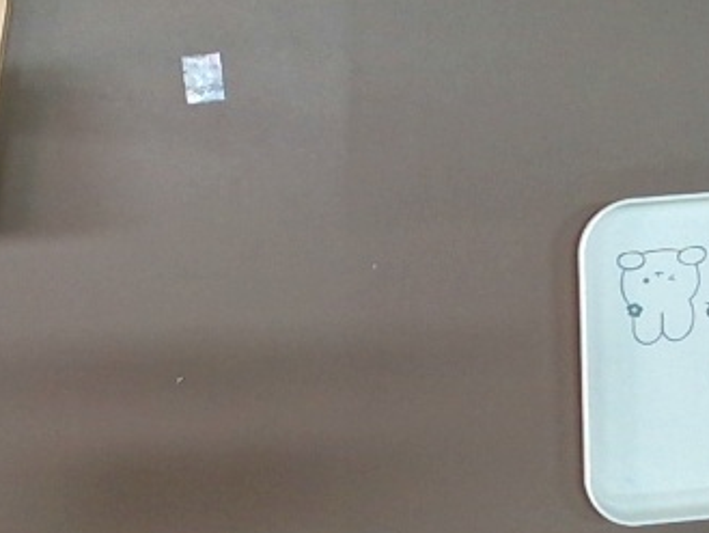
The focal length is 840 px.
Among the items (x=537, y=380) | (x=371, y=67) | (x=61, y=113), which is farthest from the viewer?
(x=537, y=380)

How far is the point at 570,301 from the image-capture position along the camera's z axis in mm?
576

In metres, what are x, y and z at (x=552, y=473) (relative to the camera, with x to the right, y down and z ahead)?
(0.132, 0.140, 0.584)

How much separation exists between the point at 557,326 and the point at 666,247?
88 mm

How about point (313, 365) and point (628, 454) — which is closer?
point (313, 365)

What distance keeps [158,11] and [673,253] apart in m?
0.367

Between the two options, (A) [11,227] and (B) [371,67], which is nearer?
(A) [11,227]

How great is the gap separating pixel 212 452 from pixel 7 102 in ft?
0.855

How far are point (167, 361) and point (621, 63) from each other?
1.143ft

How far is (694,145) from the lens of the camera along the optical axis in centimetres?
58.1

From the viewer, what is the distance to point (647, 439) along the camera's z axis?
0.591 metres

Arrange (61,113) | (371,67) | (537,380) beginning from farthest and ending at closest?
1. (537,380)
2. (371,67)
3. (61,113)

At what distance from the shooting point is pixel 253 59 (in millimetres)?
526

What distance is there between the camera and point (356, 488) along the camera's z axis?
0.561 metres

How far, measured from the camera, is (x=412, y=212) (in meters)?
0.552

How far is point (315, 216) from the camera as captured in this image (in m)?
0.541

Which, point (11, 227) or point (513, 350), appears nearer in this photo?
point (11, 227)

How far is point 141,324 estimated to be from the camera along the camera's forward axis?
52.7 cm

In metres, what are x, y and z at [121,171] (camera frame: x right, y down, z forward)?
(-0.148, -0.060, 0.517)

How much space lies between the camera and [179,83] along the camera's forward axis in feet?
1.702

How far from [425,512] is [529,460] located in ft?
0.255

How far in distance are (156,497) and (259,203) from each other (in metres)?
0.206

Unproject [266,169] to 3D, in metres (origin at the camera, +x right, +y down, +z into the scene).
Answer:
(-0.057, -0.062, 0.533)
